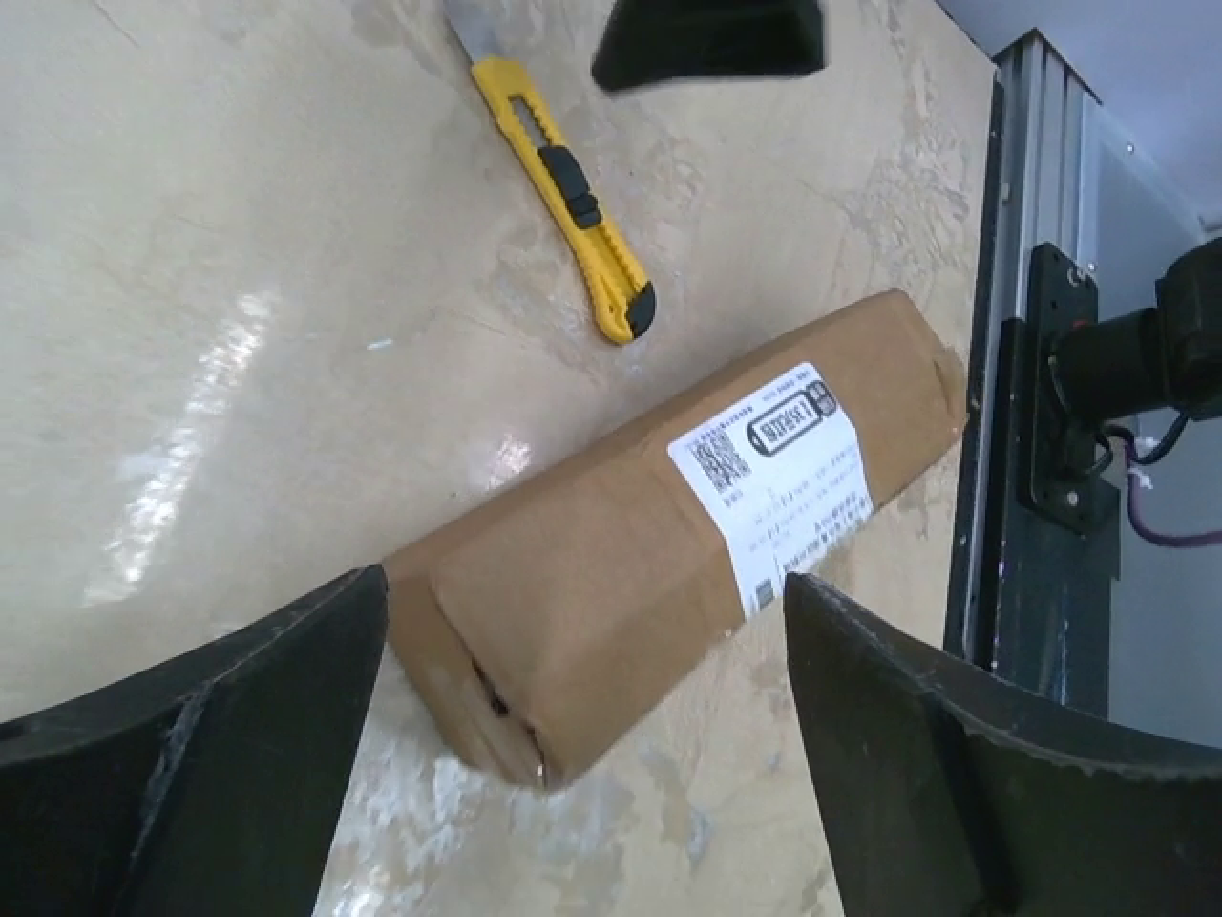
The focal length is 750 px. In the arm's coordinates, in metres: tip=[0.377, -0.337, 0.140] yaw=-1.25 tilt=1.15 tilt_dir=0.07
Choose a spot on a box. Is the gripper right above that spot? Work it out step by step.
Box: pixel (548, 616)
Spot straight below the gripper: (494, 601)
Gap right in the image ≈ 0.015 m
Gap up in the image ≈ -0.004 m
Image right, in the arm's axes = (cos(yaw), sin(yaw)) = (cos(-1.25), sin(-1.25)) = (0.315, -0.949)
Image up, in the arm's axes = (-sin(yaw), cos(yaw)) = (0.949, 0.315)
Move = gap right · image right + gap up · image up = 0.015 · (0.315, -0.949) + (-0.004) · (0.949, 0.315) = (0.001, -0.015) m
Target = tip + move = (0.377, -0.337) + (0.001, -0.015) = (0.378, -0.352) m
Distance to move = √(0.001² + (-0.015)²) = 0.015 m
Lined up (within 0.02 m)? 0.015 < 0.02, so yes
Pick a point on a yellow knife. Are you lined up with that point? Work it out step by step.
Yellow knife: pixel (621, 291)
Spot straight below the gripper: (494, 601)
Gap right in the image ≈ 0.077 m
Gap up in the image ≈ 0.137 m
Image right, in the arm's axes = (cos(yaw), sin(yaw)) = (cos(-1.25), sin(-1.25)) = (0.315, -0.949)
Image up, in the arm's axes = (-sin(yaw), cos(yaw)) = (0.949, 0.315)
Move = gap right · image right + gap up · image up = 0.077 · (0.315, -0.949) + 0.137 · (0.949, 0.315) = (0.154, -0.030) m
Target = tip + move = (0.377, -0.337) + (0.154, -0.030) = (0.531, -0.367) m
Distance to move = √(0.154² + (-0.030)²) = 0.157 m
Lined up (within 0.02 m)? 0.157 ≥ 0.02, so no
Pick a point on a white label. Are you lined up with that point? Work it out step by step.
White label: pixel (774, 467)
Spot straight below the gripper: (494, 601)
Gap right in the image ≈ 0.092 m
Gap up in the image ≈ 0.046 m
Image right, in the arm's axes = (cos(yaw), sin(yaw)) = (cos(-1.25), sin(-1.25)) = (0.315, -0.949)
Image up, in the arm's axes = (-sin(yaw), cos(yaw)) = (0.949, 0.315)
Move = gap right · image right + gap up · image up = 0.092 · (0.315, -0.949) + 0.046 · (0.949, 0.315) = (0.073, -0.073) m
Target = tip + move = (0.377, -0.337) + (0.073, -0.073) = (0.450, -0.410) m
Distance to move = √(0.073² + (-0.073)²) = 0.103 m
Lined up (within 0.02 m)? 0.103 ≥ 0.02, so no
